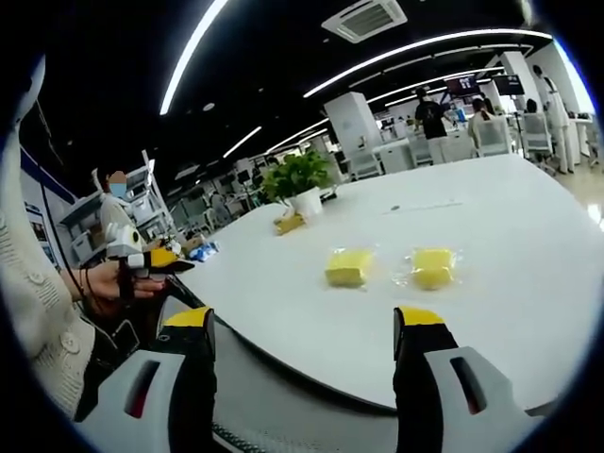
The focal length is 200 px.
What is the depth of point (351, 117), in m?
5.256
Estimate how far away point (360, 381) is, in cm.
19.5
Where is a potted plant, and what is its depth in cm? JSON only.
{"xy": [294, 181], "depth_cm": 85.8}
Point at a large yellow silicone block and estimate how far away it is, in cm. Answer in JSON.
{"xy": [346, 269], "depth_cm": 39.8}
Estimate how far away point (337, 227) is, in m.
0.725
